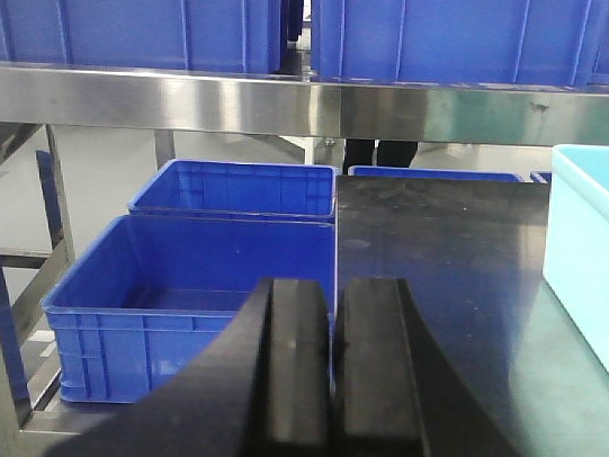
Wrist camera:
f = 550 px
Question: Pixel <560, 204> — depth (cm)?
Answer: 38.0

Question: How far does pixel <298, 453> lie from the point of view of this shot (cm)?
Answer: 8.3

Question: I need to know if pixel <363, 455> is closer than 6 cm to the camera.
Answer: no

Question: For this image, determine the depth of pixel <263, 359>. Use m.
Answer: 0.093

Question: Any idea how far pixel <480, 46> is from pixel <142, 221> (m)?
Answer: 0.653

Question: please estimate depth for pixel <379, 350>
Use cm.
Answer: 9.4

